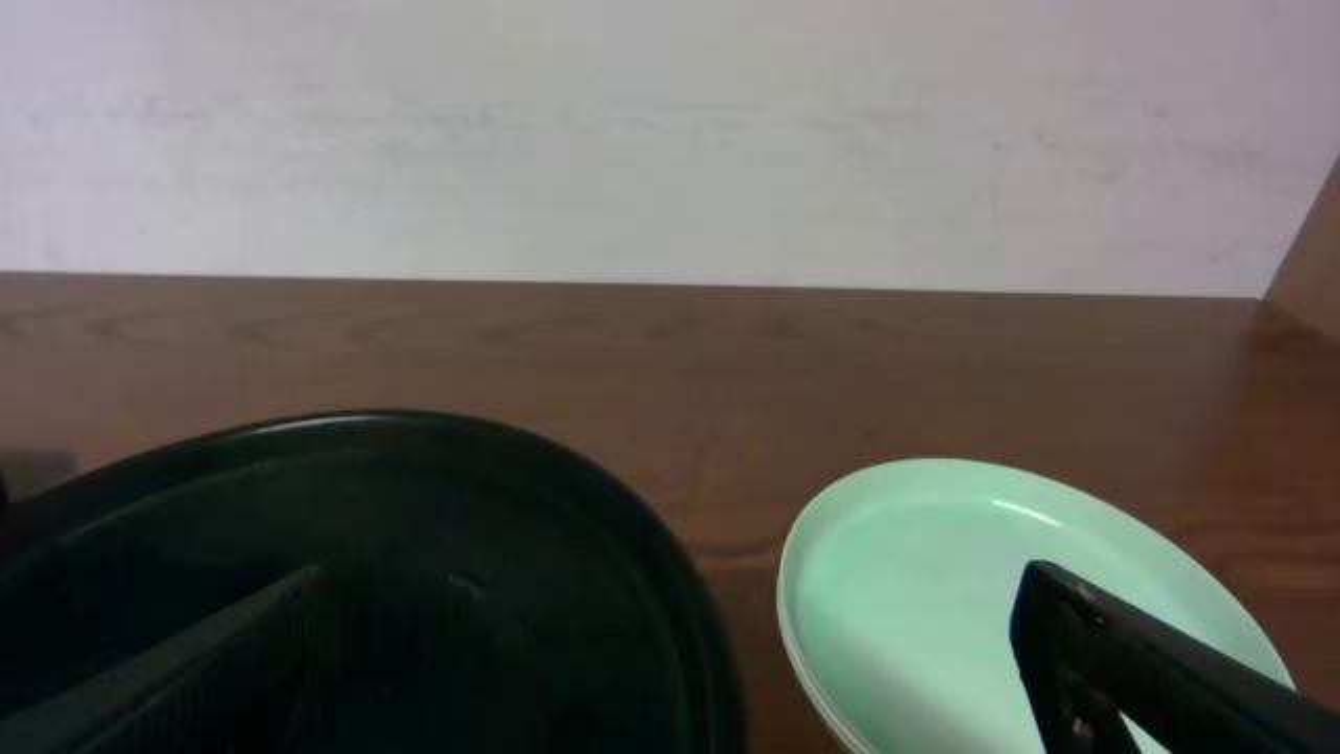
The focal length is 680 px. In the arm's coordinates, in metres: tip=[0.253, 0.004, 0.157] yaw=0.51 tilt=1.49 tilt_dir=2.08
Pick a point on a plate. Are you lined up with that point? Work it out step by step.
Plate: at (913, 541)
Where the gripper would land if lowered vertically: below the image
Offset right in the image ≈ 0.119 m
Offset up in the image ≈ 0.181 m
Image right, in the arm's axes = (cos(yaw), sin(yaw)) = (cos(0.51), sin(0.51)) = (0.873, 0.488)
Image up, in the arm's axes = (-sin(yaw), cos(yaw)) = (-0.488, 0.873)
Move = offset right · image right + offset up · image up = 0.119 · (0.873, 0.488) + 0.181 · (-0.488, 0.873) = (0.016, 0.216) m
New position = tip + move = (0.253, 0.004) + (0.016, 0.216) = (0.269, 0.220) m
Length of the move = √(0.016² + 0.216²) = 0.217 m
Lined up (within 0.02 m)? 0.217 ≥ 0.02, so no
